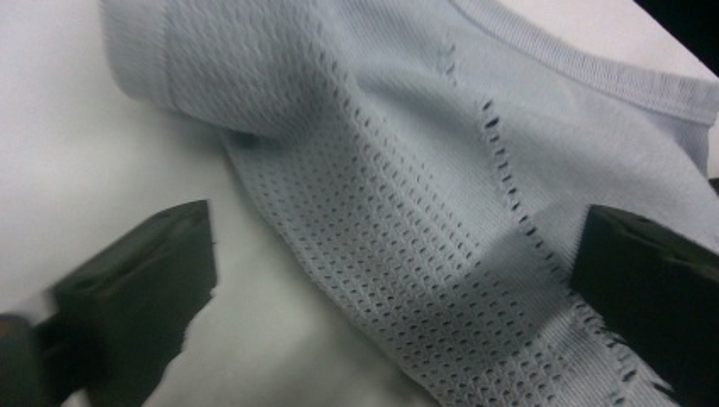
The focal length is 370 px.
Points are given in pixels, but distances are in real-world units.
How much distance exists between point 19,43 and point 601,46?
1.005 ft

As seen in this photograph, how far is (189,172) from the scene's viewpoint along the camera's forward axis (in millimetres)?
119

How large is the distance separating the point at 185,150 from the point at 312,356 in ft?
0.257

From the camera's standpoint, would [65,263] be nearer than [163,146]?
Yes

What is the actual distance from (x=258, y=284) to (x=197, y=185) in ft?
0.124

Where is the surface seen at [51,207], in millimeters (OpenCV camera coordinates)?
(-87, 1, 103)

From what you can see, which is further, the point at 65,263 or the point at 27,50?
the point at 27,50

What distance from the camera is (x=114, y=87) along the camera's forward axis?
0.123 metres

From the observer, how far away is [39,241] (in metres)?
0.098

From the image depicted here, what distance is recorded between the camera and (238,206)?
11.3 cm

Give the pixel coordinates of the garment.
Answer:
[407,229]

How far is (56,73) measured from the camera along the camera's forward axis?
118 millimetres

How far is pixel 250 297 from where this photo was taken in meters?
0.110

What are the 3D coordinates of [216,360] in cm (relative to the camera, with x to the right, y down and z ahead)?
(-4.0, 4.3, 10.1)

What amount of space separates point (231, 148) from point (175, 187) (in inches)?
0.90

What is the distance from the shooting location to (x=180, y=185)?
4.60 inches

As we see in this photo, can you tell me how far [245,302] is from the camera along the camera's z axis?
0.359 feet
